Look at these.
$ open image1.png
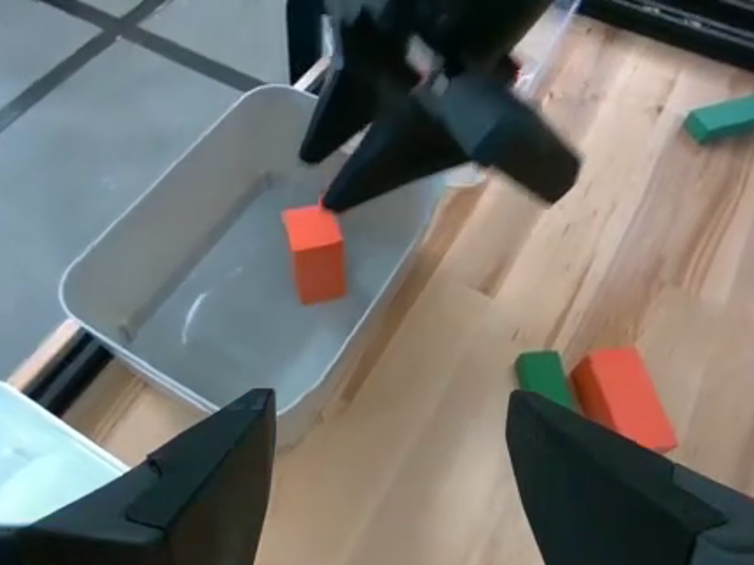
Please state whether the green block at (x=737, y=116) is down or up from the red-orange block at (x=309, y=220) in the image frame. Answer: up
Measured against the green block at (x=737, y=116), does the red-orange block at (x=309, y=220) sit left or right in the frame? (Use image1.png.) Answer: left
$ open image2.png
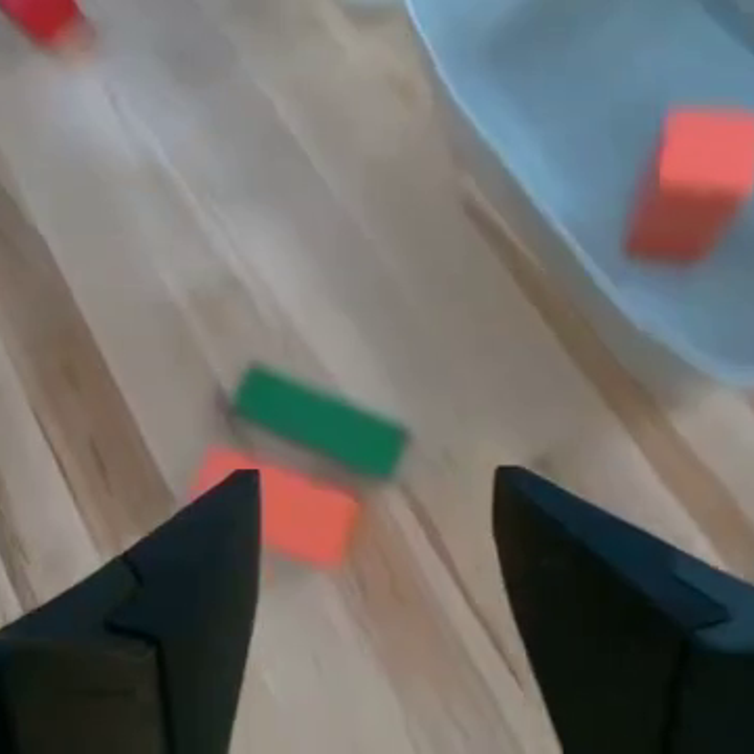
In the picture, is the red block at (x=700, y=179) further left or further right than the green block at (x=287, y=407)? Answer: right
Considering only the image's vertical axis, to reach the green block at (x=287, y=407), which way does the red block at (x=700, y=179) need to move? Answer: down
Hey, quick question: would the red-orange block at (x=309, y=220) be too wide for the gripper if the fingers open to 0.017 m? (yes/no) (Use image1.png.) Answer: yes
